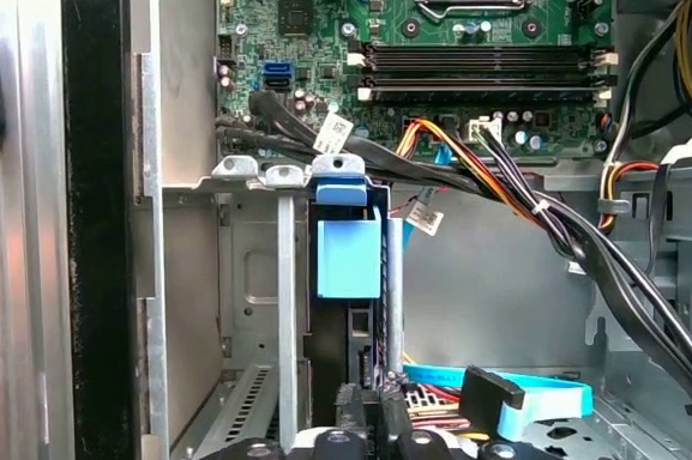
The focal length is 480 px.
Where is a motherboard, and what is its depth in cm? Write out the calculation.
Pixel: (467, 28)
Edges: (218, 43), (612, 43)
Span in pixels = 612 - 218 = 394 px
True span: about 24.2 cm
Depth = focal length * true span / span in pixels = 480 * 24.2 / 394 = 29.5 cm
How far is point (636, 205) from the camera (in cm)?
26.1
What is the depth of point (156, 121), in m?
0.15
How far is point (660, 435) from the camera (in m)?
0.25
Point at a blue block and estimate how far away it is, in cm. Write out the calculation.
Pixel: (349, 243)
Edges: (349, 221), (349, 298)
Span in pixels = 298 - 221 = 77 px
True span: about 2.6 cm
Depth = focal length * true span / span in pixels = 480 * 2.6 / 77 = 16.2 cm
